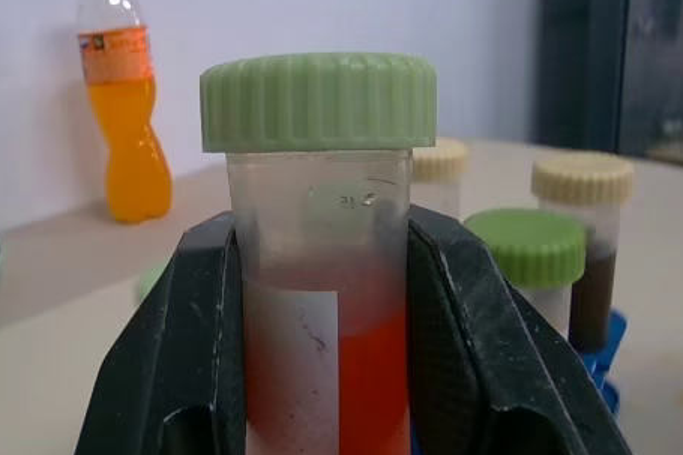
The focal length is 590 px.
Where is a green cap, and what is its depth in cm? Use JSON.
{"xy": [311, 101], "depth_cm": 7.1}
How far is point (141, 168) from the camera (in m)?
0.54
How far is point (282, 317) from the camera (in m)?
0.08
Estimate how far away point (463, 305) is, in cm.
6.8
